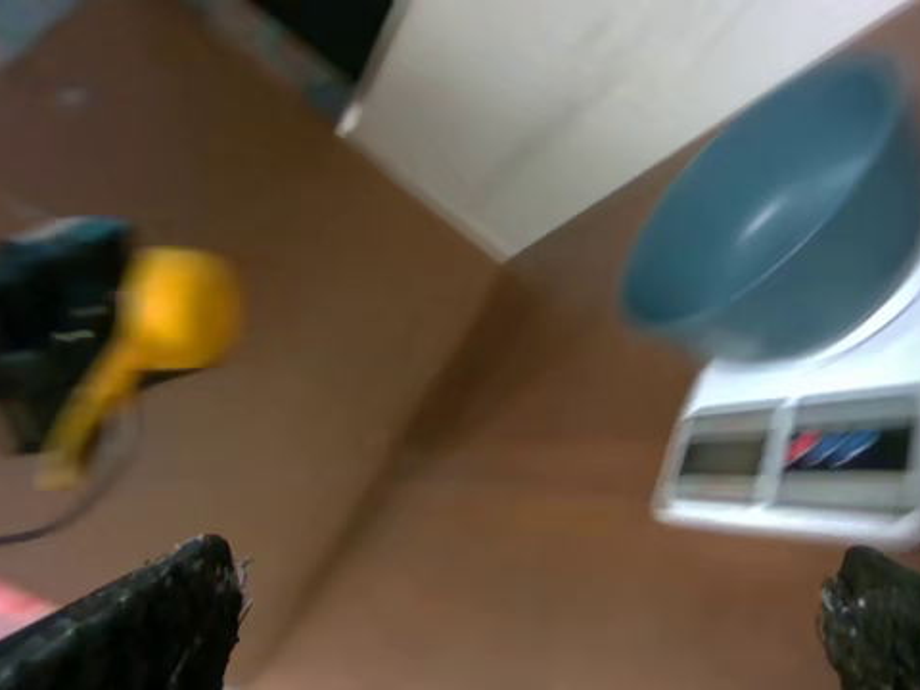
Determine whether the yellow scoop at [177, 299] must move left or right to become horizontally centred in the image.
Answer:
right
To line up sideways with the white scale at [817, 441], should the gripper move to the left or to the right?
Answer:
right
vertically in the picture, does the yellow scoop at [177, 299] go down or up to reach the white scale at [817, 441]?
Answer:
down
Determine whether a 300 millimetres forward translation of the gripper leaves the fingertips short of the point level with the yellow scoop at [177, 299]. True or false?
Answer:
false
